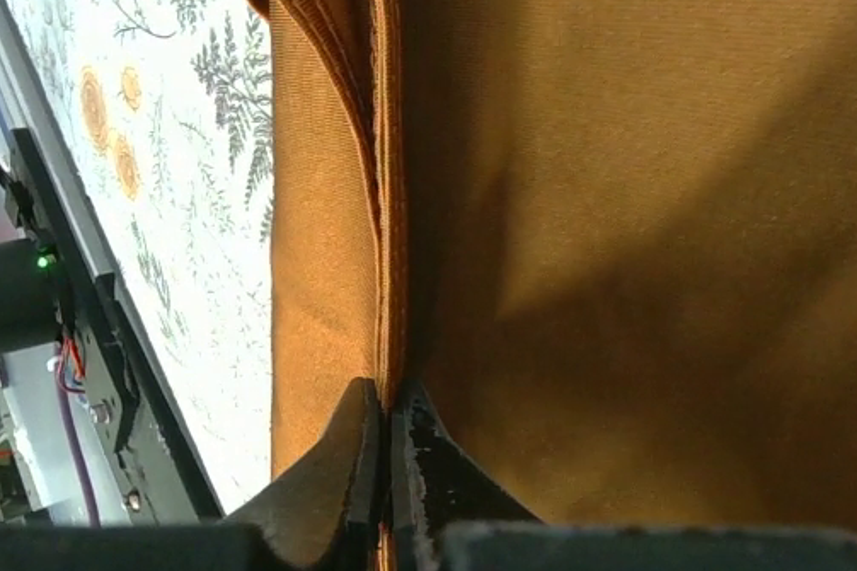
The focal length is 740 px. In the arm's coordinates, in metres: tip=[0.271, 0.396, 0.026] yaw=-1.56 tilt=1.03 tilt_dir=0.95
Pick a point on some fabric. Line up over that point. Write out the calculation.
Fabric: pixel (753, 86)
Where the gripper would land: (450, 369)
Gap right in the image ≈ 0.059 m
Gap up in the image ≈ 0.061 m
Image right, in the arm's axes = (cos(yaw), sin(yaw)) = (cos(-1.56), sin(-1.56)) = (0.011, -1.000)
Image up, in the arm's axes = (-sin(yaw), cos(yaw)) = (1.000, 0.011)
Move = gap right · image right + gap up · image up = 0.059 · (0.011, -1.000) + 0.061 · (1.000, 0.011) = (0.062, -0.058) m
Goal = tip + move = (0.271, 0.396) + (0.062, -0.058) = (0.333, 0.338) m
Length of the move = √(0.062² + (-0.058)²) = 0.085 m
Lined up before moving (within 0.02 m)? 0.085 ≥ 0.02, so no
